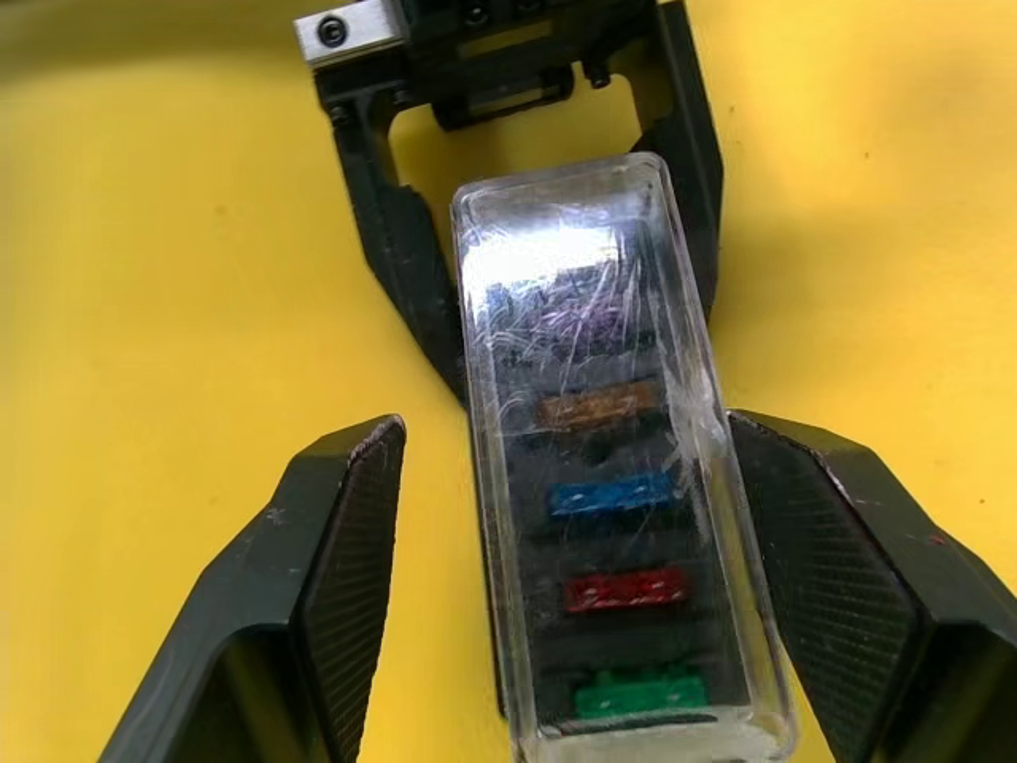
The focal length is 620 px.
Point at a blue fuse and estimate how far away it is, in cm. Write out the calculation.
Position in the image: (641, 491)
Endpoints: (550, 503), (672, 487)
Apparent span = sqrt((672 - 550)^2 + (503 - 487)^2) = 123 px
True span ≈ 1.9 cm
Distance = focal length * true span / apparent span = 620 * 1.9 / 123 = 9.6 cm
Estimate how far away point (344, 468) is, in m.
0.081
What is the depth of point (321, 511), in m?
0.070
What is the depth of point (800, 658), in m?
0.085
